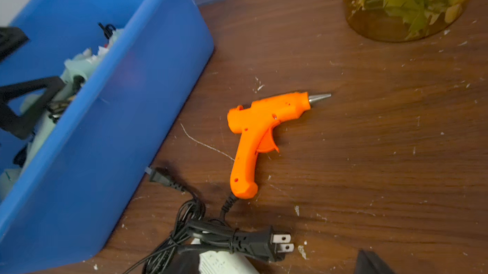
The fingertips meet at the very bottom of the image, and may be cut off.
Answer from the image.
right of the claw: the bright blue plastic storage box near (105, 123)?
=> nope
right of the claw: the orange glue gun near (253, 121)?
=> nope
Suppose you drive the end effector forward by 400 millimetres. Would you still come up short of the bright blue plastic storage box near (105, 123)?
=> nope
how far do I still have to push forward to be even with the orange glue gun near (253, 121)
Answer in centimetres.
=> About 19.0 centimetres along the axis.
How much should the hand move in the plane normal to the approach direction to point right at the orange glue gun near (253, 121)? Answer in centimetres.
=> You'd move 2.3 centimetres to the left and 2.3 centimetres down.
